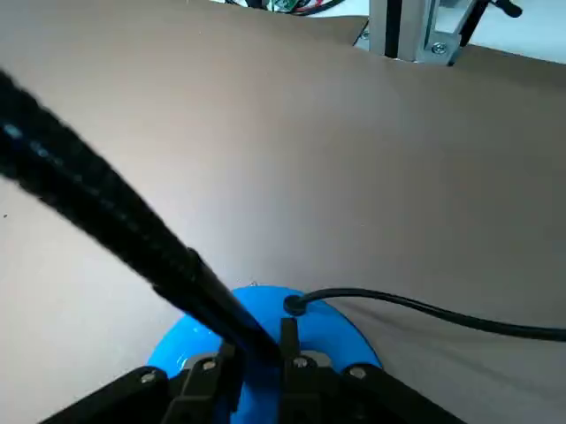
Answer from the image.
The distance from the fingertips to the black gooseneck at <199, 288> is 9.3 cm.
